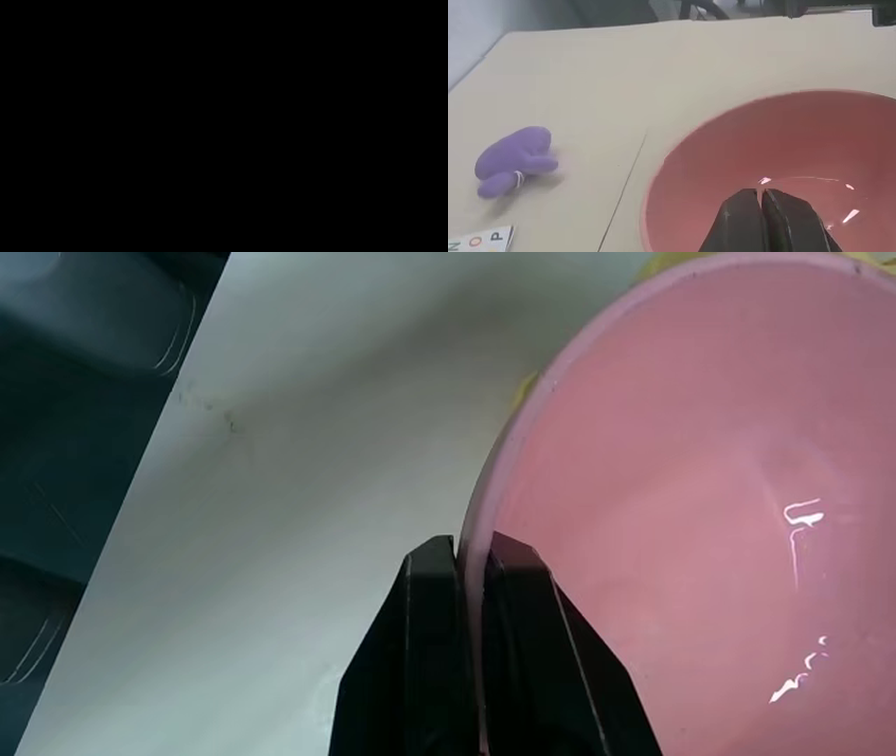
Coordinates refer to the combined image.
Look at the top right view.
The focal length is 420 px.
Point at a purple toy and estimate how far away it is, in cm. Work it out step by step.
Position in the image: (517, 158)
Endpoints: (479, 178), (550, 144)
Span in pixels = √((550 - 479)² + (178 - 144)²) = 79 px
Real span ≈ 9.5 cm
Distance from the camera = focal length · real span / span in pixels = 420 · 9.5 / 79 = 50.5 cm
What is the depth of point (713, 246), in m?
0.073
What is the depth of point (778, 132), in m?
0.220
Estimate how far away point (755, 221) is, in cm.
7.7
